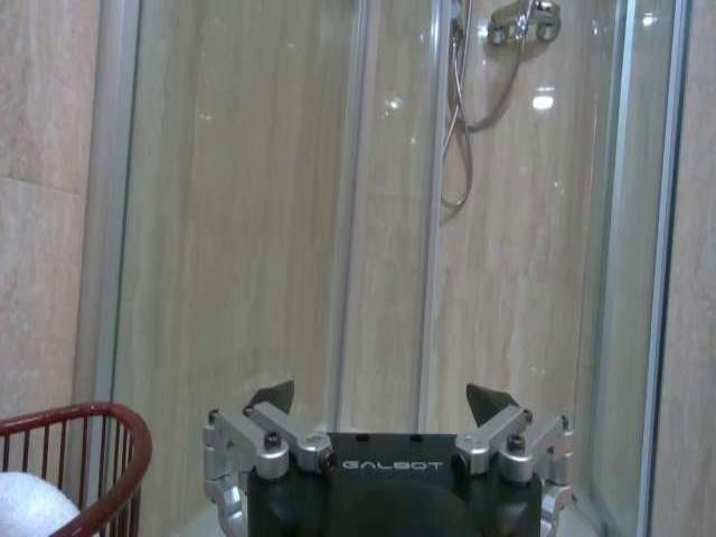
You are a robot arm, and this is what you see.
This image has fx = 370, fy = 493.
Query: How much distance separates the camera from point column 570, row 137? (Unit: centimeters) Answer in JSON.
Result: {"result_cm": 111.6}
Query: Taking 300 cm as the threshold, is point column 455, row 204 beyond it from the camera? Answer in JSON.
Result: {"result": false}
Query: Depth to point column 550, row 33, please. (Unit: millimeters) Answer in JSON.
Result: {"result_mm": 1137}
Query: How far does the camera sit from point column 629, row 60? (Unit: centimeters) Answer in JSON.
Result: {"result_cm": 103.2}
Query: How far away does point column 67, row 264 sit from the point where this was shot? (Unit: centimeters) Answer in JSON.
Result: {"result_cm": 50.9}
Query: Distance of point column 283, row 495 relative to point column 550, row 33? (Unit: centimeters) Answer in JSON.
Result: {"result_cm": 132.9}
